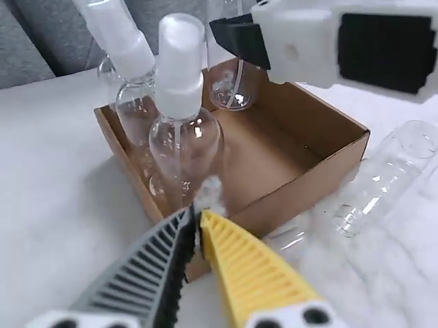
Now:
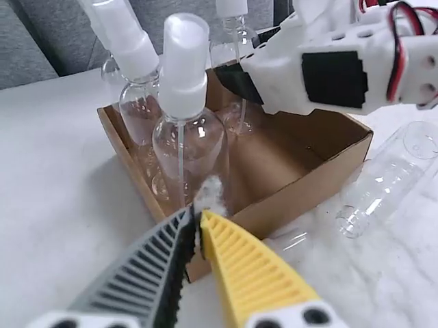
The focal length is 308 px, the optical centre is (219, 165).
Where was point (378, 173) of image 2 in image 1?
[375, 172]
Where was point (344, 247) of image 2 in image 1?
[341, 246]
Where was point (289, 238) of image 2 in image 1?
[286, 238]
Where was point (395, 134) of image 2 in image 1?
[391, 133]
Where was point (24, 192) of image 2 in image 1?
[22, 193]
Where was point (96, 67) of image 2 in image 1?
[93, 67]
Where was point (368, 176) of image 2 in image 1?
[365, 175]
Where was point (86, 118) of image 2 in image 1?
[84, 119]
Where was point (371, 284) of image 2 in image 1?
[368, 283]
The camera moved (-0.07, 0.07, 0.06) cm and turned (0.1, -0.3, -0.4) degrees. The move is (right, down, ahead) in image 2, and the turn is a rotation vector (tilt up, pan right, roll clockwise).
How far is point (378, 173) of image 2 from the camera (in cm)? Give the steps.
Same point in image 1: (375, 172)
Lens distortion: small
Corrected for the turn = (375, 172) rotated by (-0.1, 0.3, 0.4) degrees = (377, 174)
Disparity in x = 377 - 378 = -1 px, too small to triangulate
Depth by eye ≈ 26.4 cm
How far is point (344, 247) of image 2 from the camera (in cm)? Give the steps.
Same point in image 1: (341, 246)
Lens distortion: small
Corrected for the turn = (341, 246) rotated by (-0.1, 0.3, 0.4) degrees = (342, 248)
Disparity in x = 342 - 344 = -2 px, too small to triangulate
Depth by eye ≈ 22.3 cm
